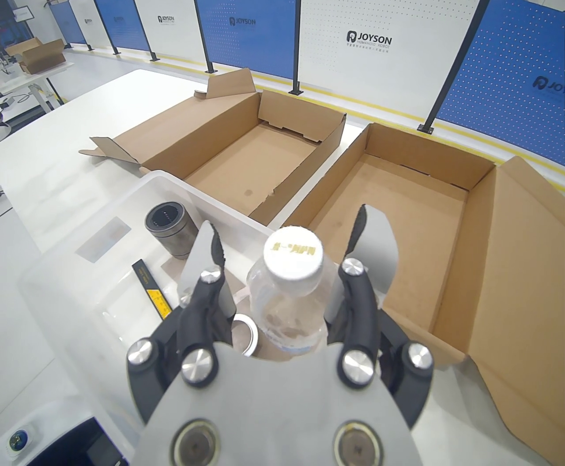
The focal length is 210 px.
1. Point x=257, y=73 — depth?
2512 millimeters or so.
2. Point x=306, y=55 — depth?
1997 millimeters or so.
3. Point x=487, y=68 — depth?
1220 millimeters or so.
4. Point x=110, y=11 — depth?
3276 millimeters or so.
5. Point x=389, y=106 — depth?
1856 millimeters or so.
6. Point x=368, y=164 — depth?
413 millimeters or so.
